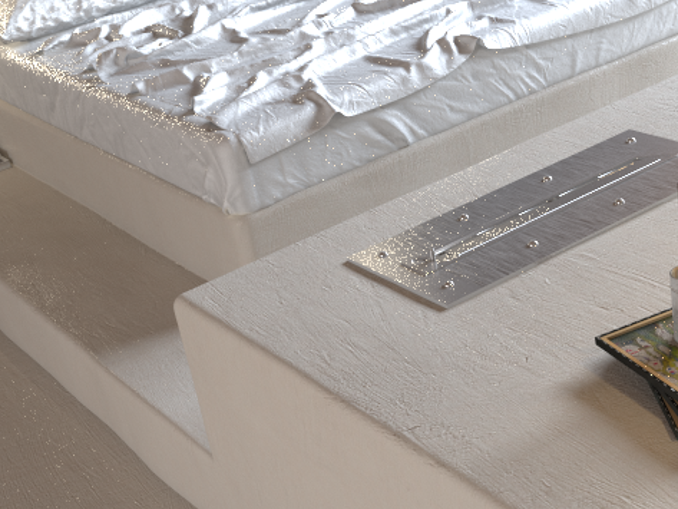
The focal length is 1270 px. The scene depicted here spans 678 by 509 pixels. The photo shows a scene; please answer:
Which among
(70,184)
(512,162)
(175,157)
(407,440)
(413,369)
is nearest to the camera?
(407,440)

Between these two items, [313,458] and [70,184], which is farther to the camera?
[70,184]

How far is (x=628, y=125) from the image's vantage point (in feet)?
8.77

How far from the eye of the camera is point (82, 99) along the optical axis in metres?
3.60

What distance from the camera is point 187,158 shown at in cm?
312

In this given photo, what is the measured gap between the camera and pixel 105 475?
9.51 feet

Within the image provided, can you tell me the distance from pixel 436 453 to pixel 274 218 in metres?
1.40

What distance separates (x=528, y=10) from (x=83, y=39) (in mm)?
1421

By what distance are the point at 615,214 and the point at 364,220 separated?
49 cm

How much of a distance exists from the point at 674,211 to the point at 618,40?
135 centimetres

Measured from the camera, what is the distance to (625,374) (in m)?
1.81

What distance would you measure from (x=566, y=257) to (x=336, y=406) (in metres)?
0.53

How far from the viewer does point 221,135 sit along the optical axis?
2.96 metres

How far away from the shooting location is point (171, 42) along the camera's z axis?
3.76 metres

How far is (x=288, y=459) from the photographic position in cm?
214

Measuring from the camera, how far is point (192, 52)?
12.0ft

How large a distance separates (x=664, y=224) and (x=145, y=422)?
1.21m

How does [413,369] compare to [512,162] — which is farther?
[512,162]

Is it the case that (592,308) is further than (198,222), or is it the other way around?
(198,222)

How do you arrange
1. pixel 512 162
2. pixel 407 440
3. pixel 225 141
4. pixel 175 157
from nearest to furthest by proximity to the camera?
pixel 407 440 → pixel 512 162 → pixel 225 141 → pixel 175 157

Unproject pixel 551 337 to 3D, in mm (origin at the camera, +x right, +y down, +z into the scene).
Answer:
(325, 128, 1949)

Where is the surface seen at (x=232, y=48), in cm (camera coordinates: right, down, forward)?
(-30, -58, 362)

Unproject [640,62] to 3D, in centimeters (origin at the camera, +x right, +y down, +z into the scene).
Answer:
(83, -53, 357)
